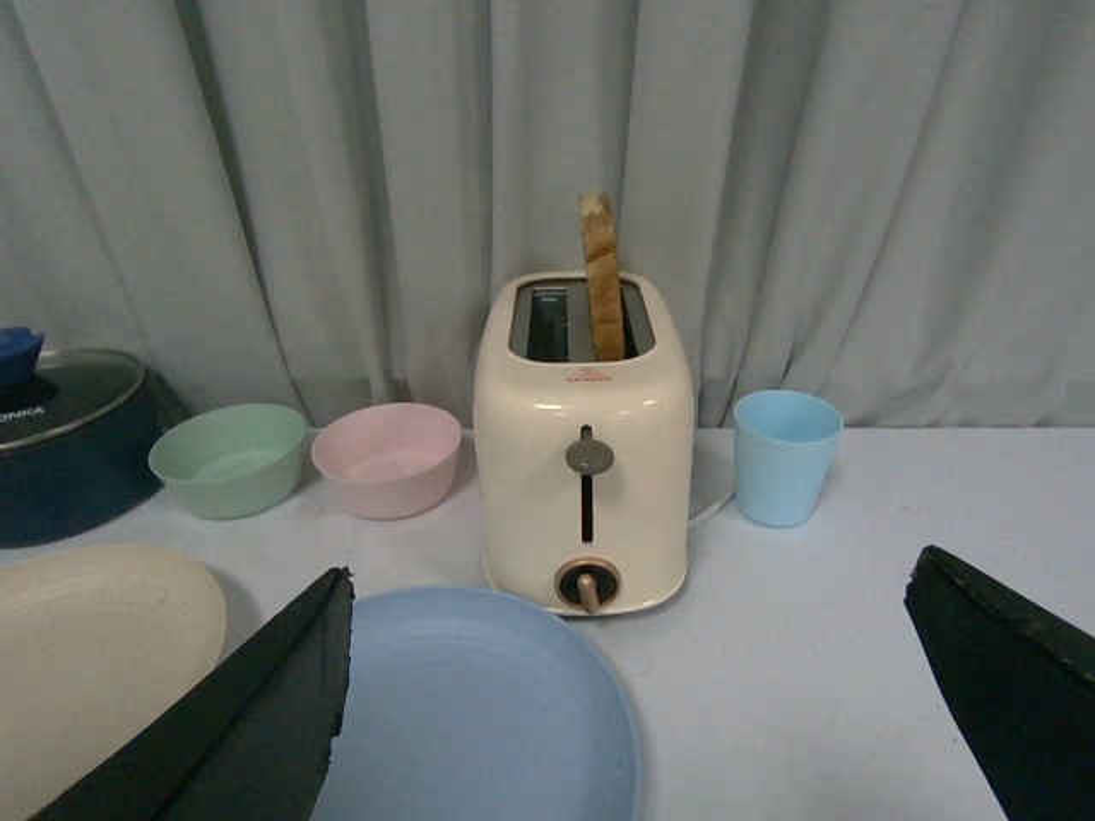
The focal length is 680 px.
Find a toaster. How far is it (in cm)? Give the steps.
Position in the image: (584, 440)
Opposite edges: (476, 443), (692, 443)
Apparent span = 692 - 476 = 216 px
Actual span: about 12.2 cm
Depth = focal length * actual span / apparent span = 680 * 12.2 / 216 = 38.4 cm
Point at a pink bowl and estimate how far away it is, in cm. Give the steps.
Position in the image: (385, 457)
Opposite edges: (313, 461), (455, 461)
Apparent span = 455 - 313 = 142 px
Actual span: about 11.3 cm
Depth = focal length * actual span / apparent span = 680 * 11.3 / 142 = 54.1 cm
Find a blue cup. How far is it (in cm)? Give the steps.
Position in the image: (770, 452)
Opposite edges: (788, 390), (788, 525)
Apparent span = 525 - 390 = 135 px
Actual span: about 10.2 cm
Depth = focal length * actual span / apparent span = 680 * 10.2 / 135 = 51.4 cm
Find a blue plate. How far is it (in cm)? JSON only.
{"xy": [488, 714], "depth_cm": 37.3}
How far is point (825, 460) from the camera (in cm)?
47.3
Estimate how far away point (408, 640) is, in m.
0.422
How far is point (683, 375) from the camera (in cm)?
38.3
